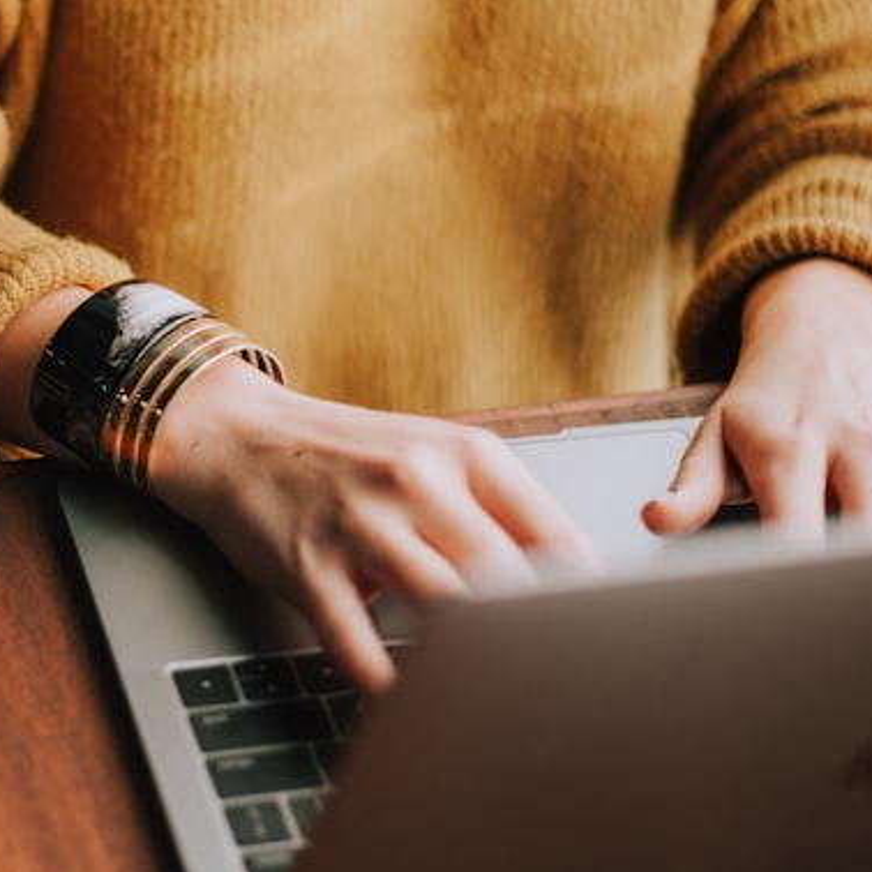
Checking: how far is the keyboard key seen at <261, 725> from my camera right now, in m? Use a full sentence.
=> The keyboard key seen at <261, 725> has a depth from the camera of 0.671 m.
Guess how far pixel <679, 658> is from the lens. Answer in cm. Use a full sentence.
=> Pixel <679, 658> lies at roughly 55.5 cm from the camera.
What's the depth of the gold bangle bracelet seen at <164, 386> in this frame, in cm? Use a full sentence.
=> The gold bangle bracelet seen at <164, 386> lies at roughly 77.3 cm from the camera.
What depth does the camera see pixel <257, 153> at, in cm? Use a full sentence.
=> In camera coordinates, pixel <257, 153> has a depth of 103.5 cm.
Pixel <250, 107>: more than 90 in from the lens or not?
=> no
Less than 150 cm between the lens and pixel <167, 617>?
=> yes
